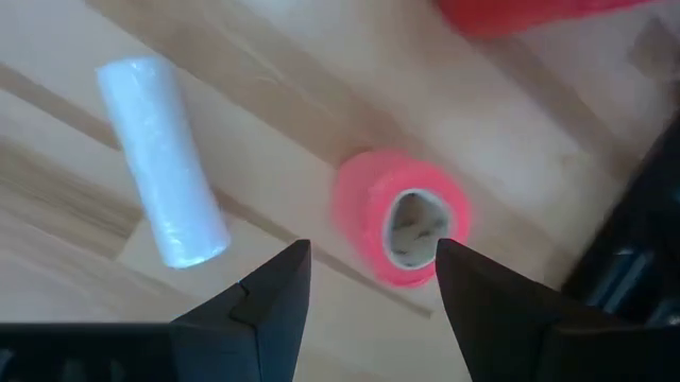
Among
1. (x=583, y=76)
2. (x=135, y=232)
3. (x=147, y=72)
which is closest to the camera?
(x=147, y=72)

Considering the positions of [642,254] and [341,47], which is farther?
[642,254]

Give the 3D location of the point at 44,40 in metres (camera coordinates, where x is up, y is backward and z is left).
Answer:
(0.059, -0.132, 0.115)

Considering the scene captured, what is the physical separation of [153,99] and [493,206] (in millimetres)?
177

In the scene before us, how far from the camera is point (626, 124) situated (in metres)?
0.209

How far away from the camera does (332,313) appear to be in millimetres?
187

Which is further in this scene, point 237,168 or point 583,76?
point 583,76

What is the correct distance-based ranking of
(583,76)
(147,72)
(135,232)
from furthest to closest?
(583,76), (135,232), (147,72)

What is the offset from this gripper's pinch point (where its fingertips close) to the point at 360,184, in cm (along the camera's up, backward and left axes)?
(2.2, -3.3, 0.3)

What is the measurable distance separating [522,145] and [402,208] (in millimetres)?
108

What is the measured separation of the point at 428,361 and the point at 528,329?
0.169 metres

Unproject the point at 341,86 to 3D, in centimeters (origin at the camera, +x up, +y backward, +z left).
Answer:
(5.0, -16.4, 0.1)

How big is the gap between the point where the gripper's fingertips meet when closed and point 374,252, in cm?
1.8

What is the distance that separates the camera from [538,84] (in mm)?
189

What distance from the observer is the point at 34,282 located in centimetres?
14.9

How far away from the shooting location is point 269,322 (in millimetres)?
65

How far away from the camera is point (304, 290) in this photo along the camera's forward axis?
0.303 feet

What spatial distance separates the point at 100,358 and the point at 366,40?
15.8cm

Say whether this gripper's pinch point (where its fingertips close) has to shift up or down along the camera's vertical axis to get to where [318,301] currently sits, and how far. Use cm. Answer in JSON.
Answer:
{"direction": "down", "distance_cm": 3.9}

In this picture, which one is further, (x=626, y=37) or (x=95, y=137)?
(x=626, y=37)

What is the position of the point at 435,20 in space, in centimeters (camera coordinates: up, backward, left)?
(8.4, -16.8, -4.5)

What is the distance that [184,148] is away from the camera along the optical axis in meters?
0.133

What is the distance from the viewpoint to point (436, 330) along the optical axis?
207 millimetres

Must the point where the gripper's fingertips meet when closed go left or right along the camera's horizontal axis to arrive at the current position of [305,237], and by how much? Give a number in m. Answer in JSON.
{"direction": "left", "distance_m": 0.029}

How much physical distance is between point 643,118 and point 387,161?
0.582 feet

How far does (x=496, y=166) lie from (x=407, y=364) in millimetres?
128

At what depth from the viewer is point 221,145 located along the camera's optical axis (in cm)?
15.6
